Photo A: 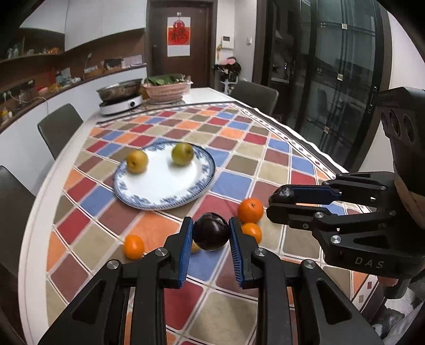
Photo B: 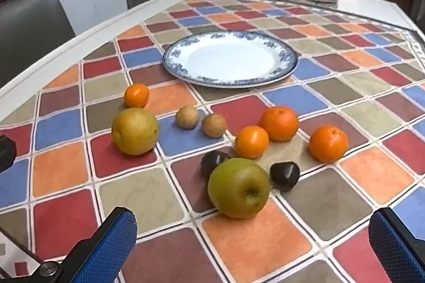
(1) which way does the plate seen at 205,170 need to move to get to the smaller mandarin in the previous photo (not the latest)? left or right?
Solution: left
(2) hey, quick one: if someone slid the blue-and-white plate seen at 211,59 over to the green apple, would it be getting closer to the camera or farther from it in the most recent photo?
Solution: closer
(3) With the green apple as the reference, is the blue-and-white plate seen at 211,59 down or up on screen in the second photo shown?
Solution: up
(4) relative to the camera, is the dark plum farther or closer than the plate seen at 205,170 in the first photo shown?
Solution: closer
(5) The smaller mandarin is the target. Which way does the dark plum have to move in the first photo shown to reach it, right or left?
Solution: left
